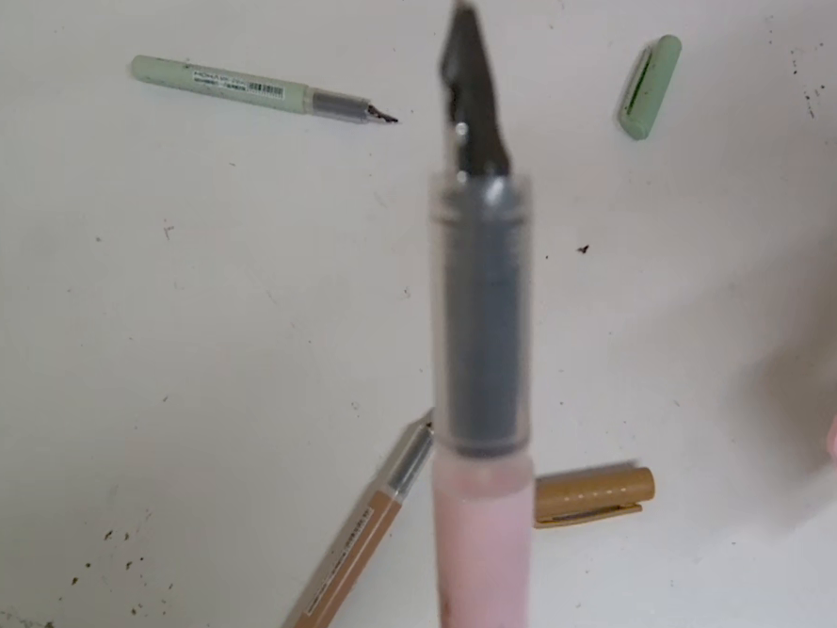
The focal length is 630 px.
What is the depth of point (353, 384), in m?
0.264
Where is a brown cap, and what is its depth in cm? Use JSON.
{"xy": [584, 495], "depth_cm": 25.2}
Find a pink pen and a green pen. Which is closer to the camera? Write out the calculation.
Pink pen: pixel (483, 483), depth ≈ 7.2 cm
Green pen: pixel (219, 83), depth ≈ 28.9 cm
Depths: 7.2 < 28.9
Closer: pink pen
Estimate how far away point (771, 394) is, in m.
0.283
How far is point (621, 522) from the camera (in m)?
0.259
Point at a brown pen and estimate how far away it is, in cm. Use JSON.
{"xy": [364, 530], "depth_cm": 24.2}
